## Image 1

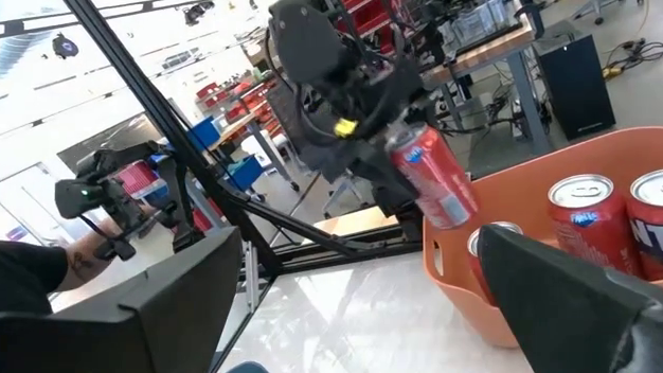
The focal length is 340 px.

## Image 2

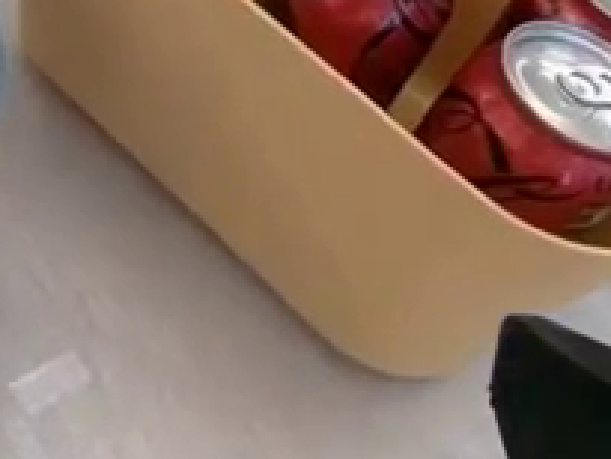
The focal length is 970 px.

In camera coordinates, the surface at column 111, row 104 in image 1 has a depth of one hundred sixty-six inches.
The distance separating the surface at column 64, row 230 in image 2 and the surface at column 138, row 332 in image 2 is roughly two inches.
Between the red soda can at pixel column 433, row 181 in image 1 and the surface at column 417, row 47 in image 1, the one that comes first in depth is the red soda can at pixel column 433, row 181 in image 1.
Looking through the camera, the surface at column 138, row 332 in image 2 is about fourteen inches away.
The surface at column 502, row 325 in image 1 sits fourteen inches from the camera.
